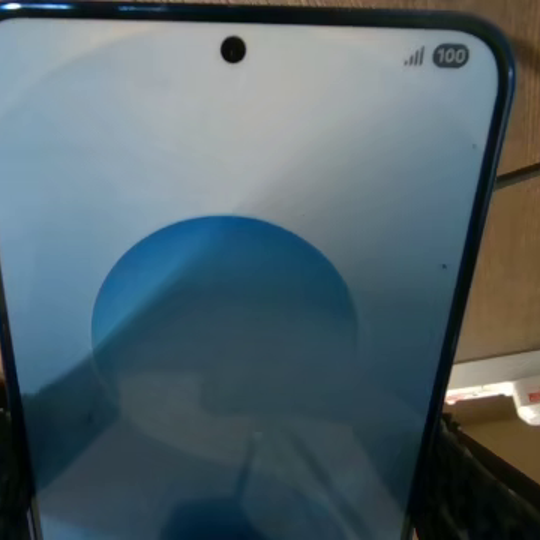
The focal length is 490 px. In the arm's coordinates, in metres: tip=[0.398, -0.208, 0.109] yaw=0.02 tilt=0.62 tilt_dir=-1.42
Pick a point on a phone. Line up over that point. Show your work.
Phone: at (234, 156)
Going straight down, the gripper lands at: (228, 443)
Gap right in the image ≈ 0.003 m
Gap up in the image ≈ 0.047 m
Image right, in the arm's axes = (cos(yaw), sin(yaw)) = (cos(0.02), sin(0.02)) = (1.000, 0.020)
Image up, in the arm's axes = (-sin(yaw), cos(yaw)) = (-0.020, 1.000)
Move = gap right × image right + gap up × image up = 0.003 × (1.000, 0.020) + 0.047 × (-0.020, 1.000) = (0.002, 0.047) m
New position = tip + move = (0.398, -0.208) + (0.002, 0.047) = (0.400, -0.161) m
Length of the move = √(0.002² + 0.047²) = 0.047 m
Lined up before moving (within 0.02 m)? 0.047 ≥ 0.02, so no
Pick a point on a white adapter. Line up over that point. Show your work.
White adapter: at (537, 375)
Going straight down, the gripper lands at: (228, 443)
Gap right in the image ≈ 0.288 m
Gap up in the image ≈ -0.327 m (as if seen from straight overhead; perspective puts the point's pixel above the landing spot)
Image right, in the arm's axes = (cos(yaw), sin(yaw)) = (cos(0.02), sin(0.02)) = (1.000, 0.020)
Image up, in the arm's axes = (-sin(yaw), cos(yaw)) = (-0.020, 1.000)
Move = gap right × image right + gap up × image up = 0.288 × (1.000, 0.020) + (-0.327) × (-0.020, 1.000) = (0.295, -0.321) m
New position = tip + move = (0.398, -0.208) + (0.295, -0.321) = (0.693, -0.529) m
Length of the move = √(0.295² + (-0.321)²) = 0.436 m
Lined up before moving (within 0.02 m)? 0.436 ≥ 0.02, so no
